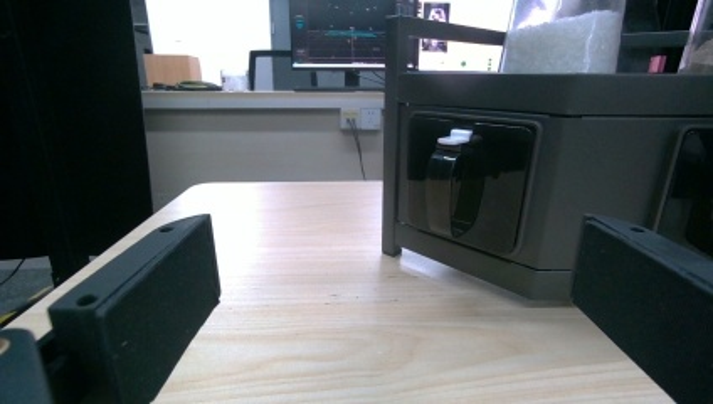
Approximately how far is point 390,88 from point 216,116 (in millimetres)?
1478

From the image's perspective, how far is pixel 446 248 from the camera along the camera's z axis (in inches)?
8.40

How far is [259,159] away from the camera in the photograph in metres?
1.60

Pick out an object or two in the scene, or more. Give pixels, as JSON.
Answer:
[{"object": "black latch", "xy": [454, 191]}]

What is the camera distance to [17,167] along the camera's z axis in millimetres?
1136

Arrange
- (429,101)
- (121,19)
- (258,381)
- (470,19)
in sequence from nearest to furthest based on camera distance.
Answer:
(258,381) → (429,101) → (121,19) → (470,19)

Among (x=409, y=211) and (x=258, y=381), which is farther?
(x=409, y=211)

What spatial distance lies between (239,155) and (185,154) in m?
0.23

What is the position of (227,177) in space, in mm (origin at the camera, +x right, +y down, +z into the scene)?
(-567, -111, 1611)

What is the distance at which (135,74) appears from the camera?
3.903 ft

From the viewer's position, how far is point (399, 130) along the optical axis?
21.5 centimetres

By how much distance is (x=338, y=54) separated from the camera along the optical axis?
1.80 metres

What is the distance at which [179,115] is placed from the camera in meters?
1.51

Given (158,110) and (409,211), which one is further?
(158,110)

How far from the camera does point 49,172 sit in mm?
1148

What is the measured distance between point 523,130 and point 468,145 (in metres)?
0.03

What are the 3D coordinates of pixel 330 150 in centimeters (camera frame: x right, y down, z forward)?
(-11.5, -22.9, 161.0)

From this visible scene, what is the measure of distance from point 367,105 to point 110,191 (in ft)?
3.32
